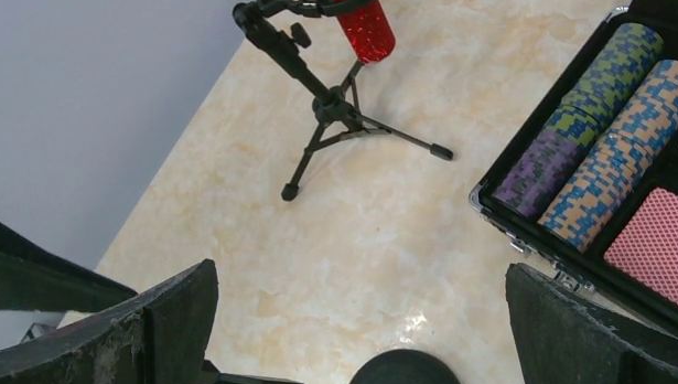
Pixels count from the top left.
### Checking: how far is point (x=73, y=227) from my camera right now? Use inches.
28.6 in, roughly.

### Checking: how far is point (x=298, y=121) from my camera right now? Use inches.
23.4 in, roughly.

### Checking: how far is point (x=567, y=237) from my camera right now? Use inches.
12.5 in, roughly.

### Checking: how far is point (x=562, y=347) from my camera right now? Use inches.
4.0 in, roughly.

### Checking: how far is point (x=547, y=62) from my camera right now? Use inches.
17.1 in, roughly.

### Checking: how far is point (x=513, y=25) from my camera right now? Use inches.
18.7 in, roughly.

